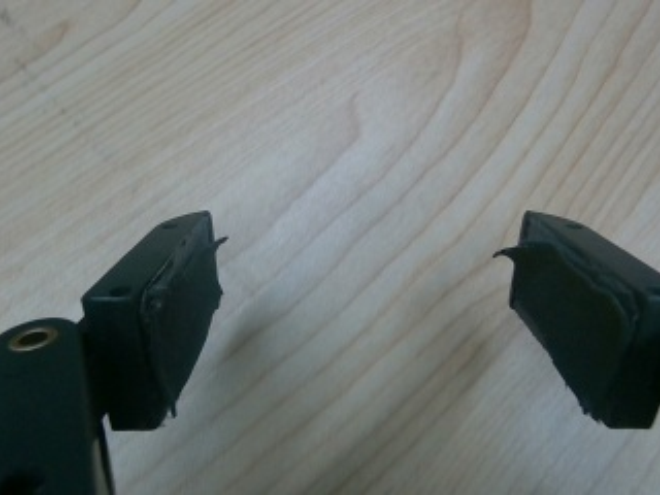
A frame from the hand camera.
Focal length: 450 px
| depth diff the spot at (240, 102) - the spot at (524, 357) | 3 cm |
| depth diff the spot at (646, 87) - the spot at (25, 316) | 3 cm |
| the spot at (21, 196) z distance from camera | 12 cm |
